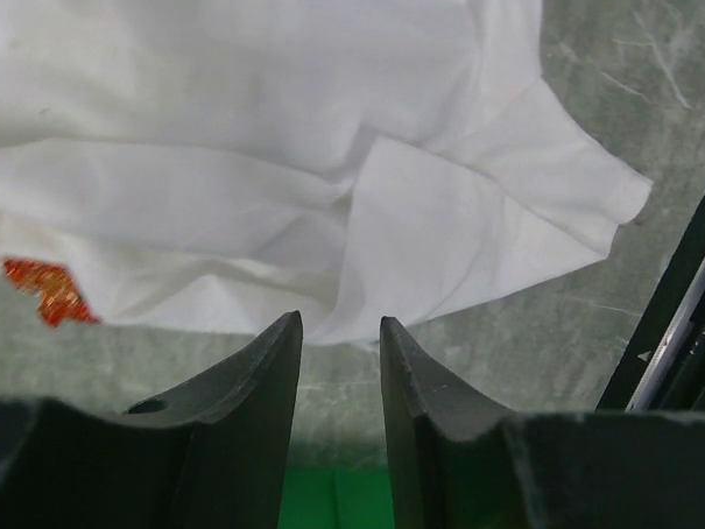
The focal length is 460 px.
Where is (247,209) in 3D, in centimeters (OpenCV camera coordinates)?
(-4.5, -2.4, 19.8)

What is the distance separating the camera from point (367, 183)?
0.185 m

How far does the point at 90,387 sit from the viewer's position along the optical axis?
221 millimetres

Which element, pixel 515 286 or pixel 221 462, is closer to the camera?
pixel 221 462

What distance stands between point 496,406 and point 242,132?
14.7 centimetres

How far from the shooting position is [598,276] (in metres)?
0.235

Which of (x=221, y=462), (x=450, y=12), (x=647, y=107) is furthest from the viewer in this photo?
(x=647, y=107)

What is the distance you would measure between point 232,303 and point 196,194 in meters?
0.053

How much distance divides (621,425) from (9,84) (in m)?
0.209

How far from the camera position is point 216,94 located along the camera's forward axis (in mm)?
177

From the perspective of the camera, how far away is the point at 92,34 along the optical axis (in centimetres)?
16.4

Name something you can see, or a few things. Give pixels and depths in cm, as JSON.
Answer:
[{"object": "brooch", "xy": [51, 290], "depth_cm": 19.0}]

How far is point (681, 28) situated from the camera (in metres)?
0.192

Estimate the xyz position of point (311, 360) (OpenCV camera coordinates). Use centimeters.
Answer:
(-2.1, 4.9, 23.1)

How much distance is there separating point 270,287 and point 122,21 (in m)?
0.118

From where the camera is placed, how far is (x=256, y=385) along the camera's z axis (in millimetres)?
90

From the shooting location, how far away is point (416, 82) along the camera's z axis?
18.6 centimetres

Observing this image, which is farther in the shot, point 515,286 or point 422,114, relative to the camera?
point 515,286
